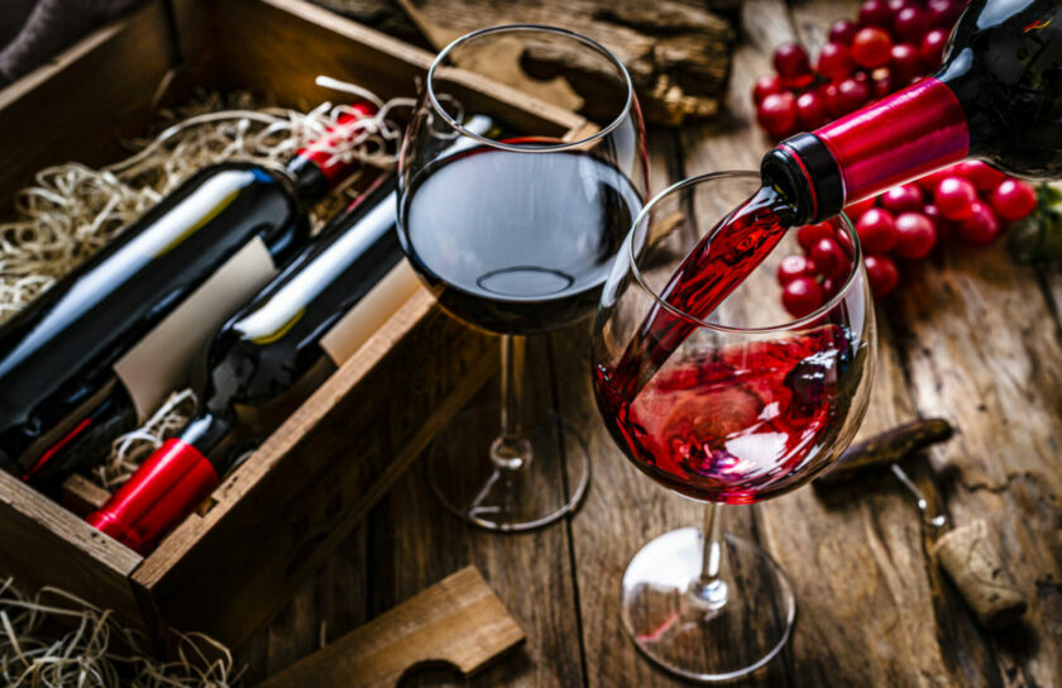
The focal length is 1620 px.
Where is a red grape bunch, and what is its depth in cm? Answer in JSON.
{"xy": [904, 229], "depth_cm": 77.4}
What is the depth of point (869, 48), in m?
0.830
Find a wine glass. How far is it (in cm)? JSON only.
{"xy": [516, 240], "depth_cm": 61.2}
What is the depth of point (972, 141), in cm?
52.7
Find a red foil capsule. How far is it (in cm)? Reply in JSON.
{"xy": [898, 139], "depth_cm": 50.7}
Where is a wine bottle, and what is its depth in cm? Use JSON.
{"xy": [273, 362], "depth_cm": 63.6}
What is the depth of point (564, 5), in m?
0.873
